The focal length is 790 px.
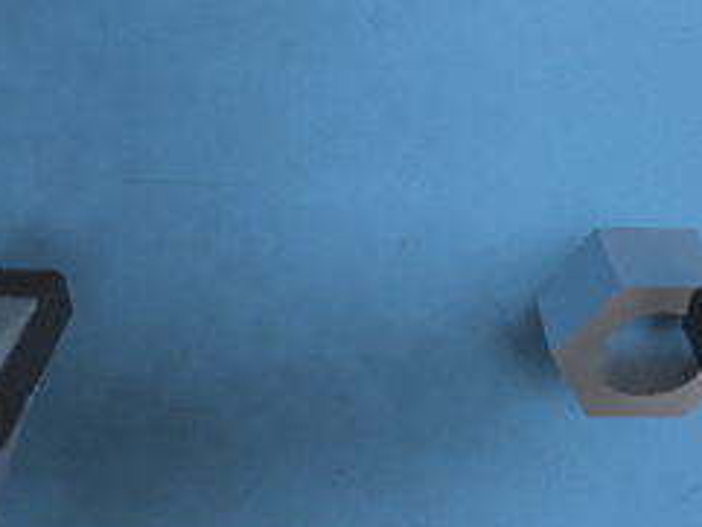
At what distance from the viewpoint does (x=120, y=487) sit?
152 mm

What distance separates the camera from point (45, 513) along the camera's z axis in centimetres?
15.7

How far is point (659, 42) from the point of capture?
3.75 inches

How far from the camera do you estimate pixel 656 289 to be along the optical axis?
10.3 centimetres

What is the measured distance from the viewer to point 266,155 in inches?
4.21

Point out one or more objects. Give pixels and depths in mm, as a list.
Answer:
- nut (613,295): 104 mm

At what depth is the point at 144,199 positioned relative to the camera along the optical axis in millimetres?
112
